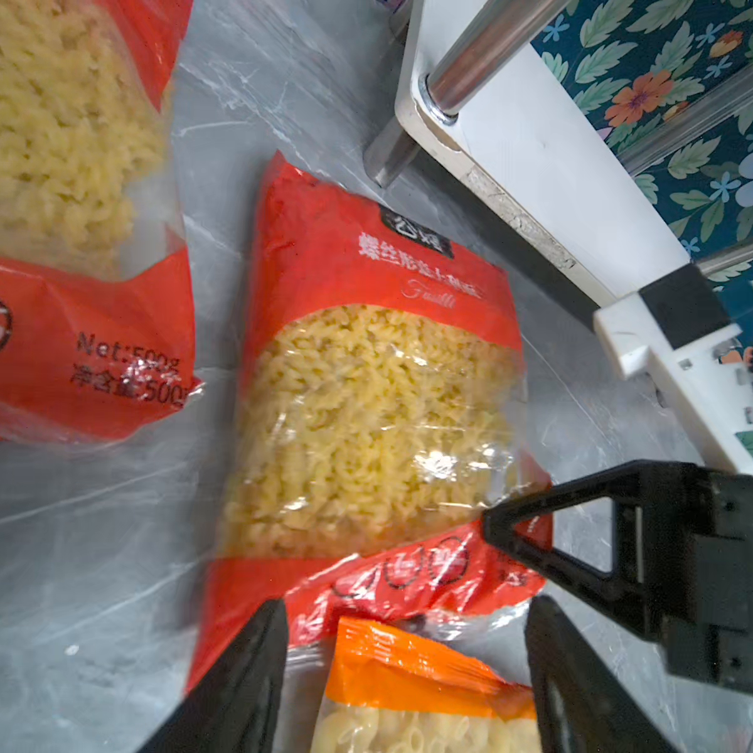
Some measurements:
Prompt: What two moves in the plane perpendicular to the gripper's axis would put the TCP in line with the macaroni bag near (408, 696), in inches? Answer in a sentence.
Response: Relative to where the gripper currently aims, the macaroni bag near (408, 696) lies 0.0 inches left and 3.9 inches down.

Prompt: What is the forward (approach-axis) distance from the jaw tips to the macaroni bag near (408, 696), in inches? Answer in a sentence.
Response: The axial distance from the jaws to the macaroni bag near (408, 696) is 1.5 inches.

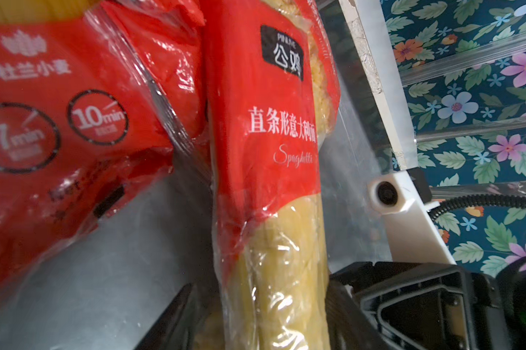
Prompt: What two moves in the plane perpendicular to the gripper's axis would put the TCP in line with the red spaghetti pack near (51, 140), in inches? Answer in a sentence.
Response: Relative to where the gripper currently aims, the red spaghetti pack near (51, 140) lies 2.8 inches left and 2.2 inches up.

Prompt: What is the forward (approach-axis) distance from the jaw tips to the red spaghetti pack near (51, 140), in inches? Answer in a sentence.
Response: The axial distance from the jaws to the red spaghetti pack near (51, 140) is 0.6 inches.

